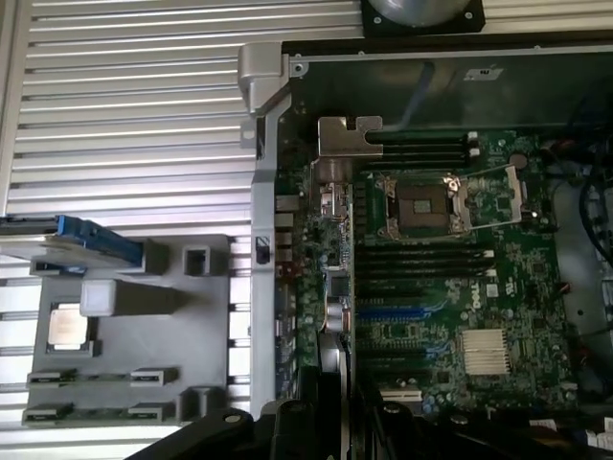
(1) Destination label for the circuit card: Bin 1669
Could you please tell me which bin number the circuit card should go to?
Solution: The circuit card should go to bin 1669.
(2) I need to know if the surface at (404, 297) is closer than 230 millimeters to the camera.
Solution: No.
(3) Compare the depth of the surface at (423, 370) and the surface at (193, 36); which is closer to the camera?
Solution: surface at (423, 370)
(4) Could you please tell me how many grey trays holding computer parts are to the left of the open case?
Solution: One grey tray.
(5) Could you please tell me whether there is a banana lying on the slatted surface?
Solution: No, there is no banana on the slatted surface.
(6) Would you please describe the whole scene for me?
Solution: An open computer case with a green circuit board inside sits on a slatted, silvery surface. To its left is a grey tray holding several parts, including a square chip and some long, thin boards. Dark gripper parts reach in from the bottom edge, holding a circuit card upright over the case.
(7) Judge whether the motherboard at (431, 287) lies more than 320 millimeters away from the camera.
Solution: Yes.
